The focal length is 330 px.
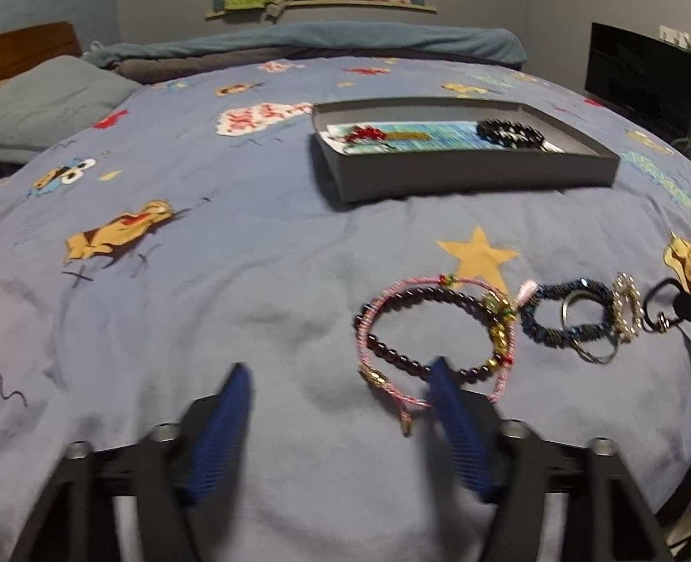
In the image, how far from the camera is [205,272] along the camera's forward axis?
0.156m

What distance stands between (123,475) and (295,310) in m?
0.105

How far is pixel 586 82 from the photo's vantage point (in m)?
1.214

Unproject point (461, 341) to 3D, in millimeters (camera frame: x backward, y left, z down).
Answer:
(-147, -55, 29)

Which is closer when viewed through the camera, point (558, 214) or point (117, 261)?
point (117, 261)

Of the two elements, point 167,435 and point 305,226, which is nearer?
point 167,435

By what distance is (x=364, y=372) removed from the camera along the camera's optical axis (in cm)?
13.4

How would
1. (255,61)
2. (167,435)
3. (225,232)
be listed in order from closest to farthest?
(167,435) < (225,232) < (255,61)

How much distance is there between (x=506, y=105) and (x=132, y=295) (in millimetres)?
473

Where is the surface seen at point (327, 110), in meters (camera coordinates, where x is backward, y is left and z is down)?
(-0.347, 0.020, -0.199)

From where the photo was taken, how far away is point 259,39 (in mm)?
927

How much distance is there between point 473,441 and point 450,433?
0.058 feet

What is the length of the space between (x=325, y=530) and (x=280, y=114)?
46.2 centimetres

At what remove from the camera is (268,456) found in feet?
0.358

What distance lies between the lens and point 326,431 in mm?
119

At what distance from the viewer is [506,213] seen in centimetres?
20.8

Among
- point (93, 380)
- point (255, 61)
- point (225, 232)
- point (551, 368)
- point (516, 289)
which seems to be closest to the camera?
point (93, 380)

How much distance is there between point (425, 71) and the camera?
0.756m

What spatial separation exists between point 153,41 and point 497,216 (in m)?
2.574

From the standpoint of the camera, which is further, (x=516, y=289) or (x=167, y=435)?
(x=516, y=289)

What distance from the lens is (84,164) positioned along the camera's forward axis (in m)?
0.338

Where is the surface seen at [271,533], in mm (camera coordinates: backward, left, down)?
(-88, 26, 89)

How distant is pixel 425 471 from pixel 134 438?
0.116 meters
